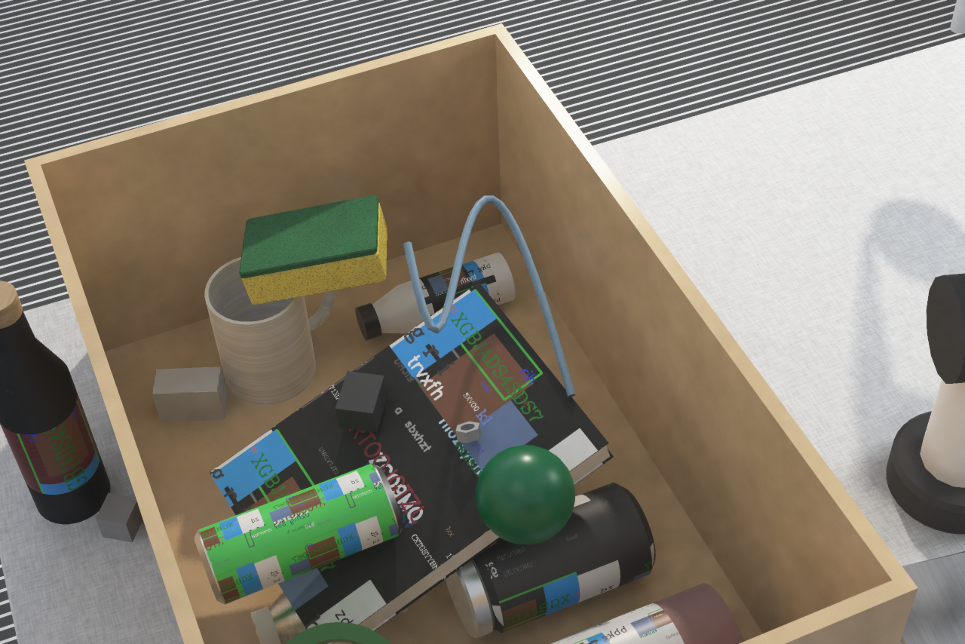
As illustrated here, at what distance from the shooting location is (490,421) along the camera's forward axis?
106.8cm

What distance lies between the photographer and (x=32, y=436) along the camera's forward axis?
109.7cm

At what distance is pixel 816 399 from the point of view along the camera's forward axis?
1240 millimetres

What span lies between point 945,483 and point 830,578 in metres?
0.233

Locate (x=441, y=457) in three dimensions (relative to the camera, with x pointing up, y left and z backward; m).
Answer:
(-0.097, 0.029, -1.063)

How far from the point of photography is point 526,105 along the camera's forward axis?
47.76 inches

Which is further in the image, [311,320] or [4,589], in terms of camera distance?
[4,589]

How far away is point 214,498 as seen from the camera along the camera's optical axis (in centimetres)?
118.8

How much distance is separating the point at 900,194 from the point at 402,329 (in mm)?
496

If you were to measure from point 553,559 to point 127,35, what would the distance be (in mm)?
1823

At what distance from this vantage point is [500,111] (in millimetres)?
1285

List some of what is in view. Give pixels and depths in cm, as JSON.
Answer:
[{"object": "bottle", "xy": [46, 422], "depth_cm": 109.1}]

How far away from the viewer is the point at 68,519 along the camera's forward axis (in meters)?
1.175

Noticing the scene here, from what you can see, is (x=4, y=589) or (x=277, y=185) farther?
(x=4, y=589)

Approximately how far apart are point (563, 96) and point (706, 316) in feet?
4.913

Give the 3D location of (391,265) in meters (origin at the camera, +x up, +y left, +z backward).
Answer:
(0.051, 0.083, -1.358)

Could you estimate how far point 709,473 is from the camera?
42.84 inches

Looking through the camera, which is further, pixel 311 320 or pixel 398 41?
pixel 398 41
